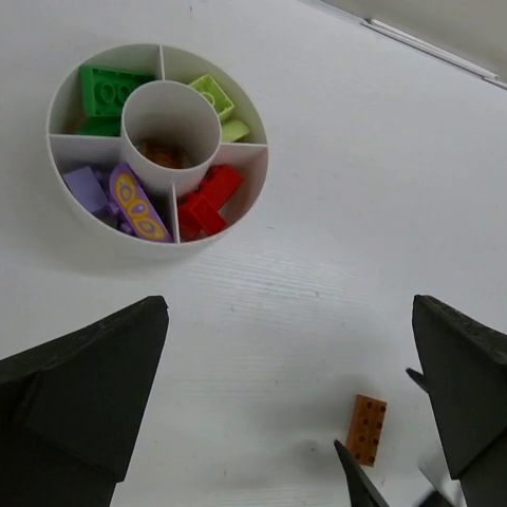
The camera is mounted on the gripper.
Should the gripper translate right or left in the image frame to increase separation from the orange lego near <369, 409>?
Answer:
left
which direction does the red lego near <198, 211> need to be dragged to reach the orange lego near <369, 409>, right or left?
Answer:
right
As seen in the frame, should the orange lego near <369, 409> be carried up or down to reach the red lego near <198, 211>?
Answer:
up
